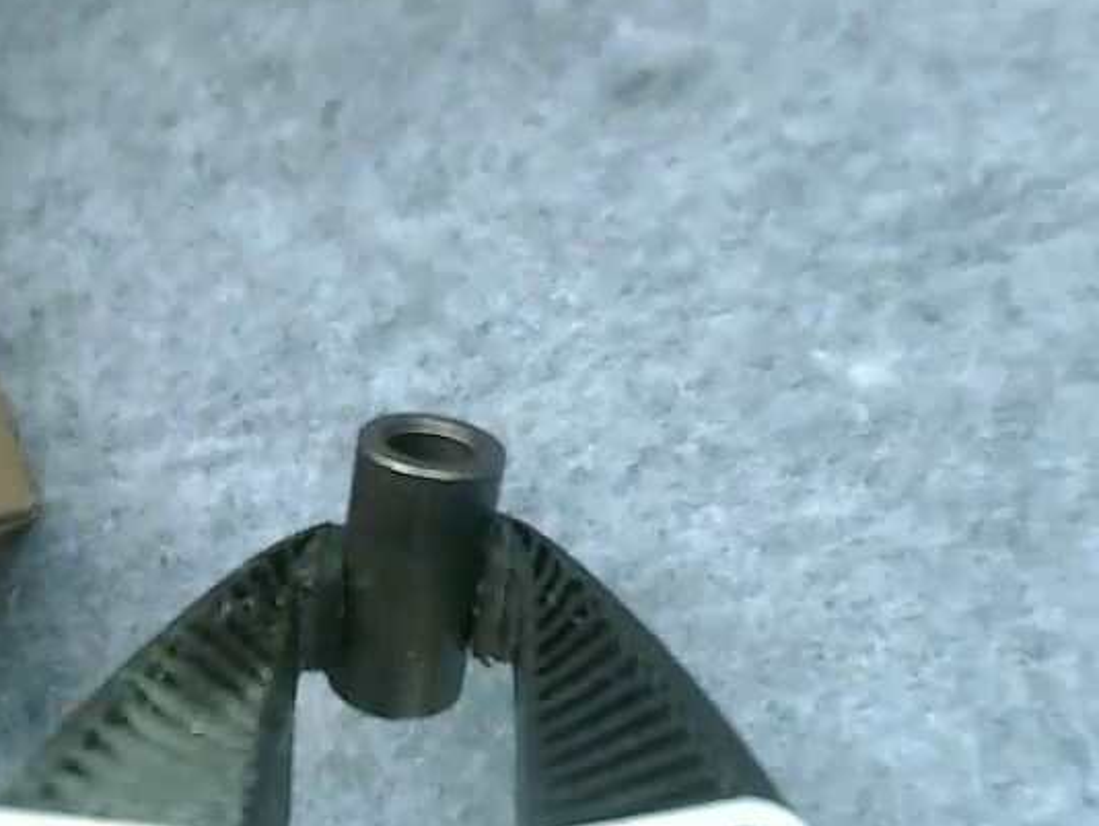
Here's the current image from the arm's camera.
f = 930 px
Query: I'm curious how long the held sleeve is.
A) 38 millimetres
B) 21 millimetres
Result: A
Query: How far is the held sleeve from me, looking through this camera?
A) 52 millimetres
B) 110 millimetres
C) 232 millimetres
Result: B
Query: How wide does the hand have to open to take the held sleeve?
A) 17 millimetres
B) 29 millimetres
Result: A
